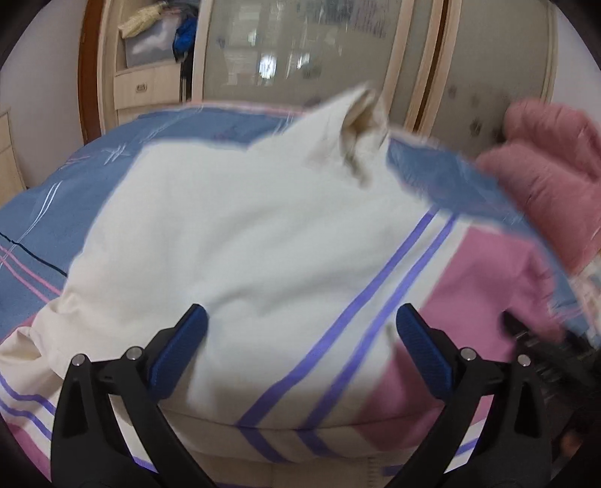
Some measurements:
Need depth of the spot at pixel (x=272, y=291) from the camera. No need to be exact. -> 0.12 metres from the camera.
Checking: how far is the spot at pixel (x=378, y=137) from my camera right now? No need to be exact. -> Approximately 0.40 metres.
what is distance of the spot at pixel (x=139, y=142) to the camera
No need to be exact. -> 0.34 metres.
